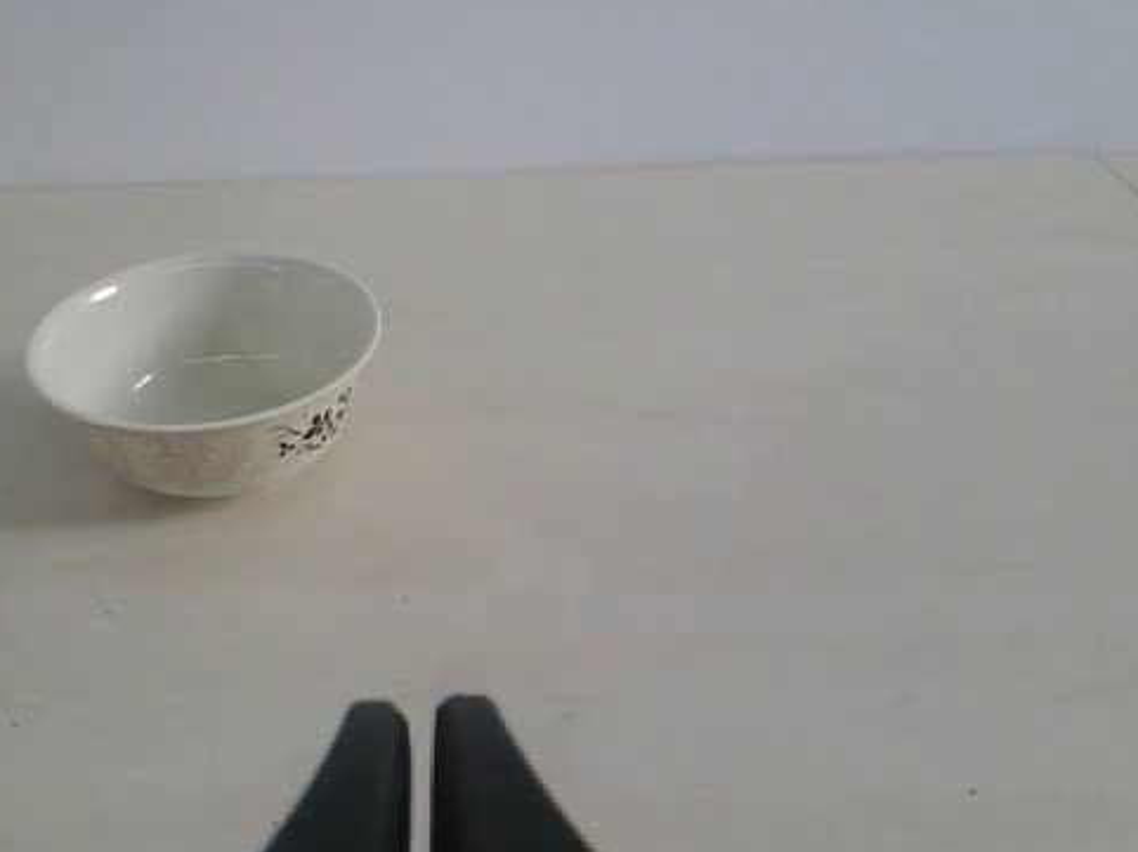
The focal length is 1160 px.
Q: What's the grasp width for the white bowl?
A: roughly 11.0 cm
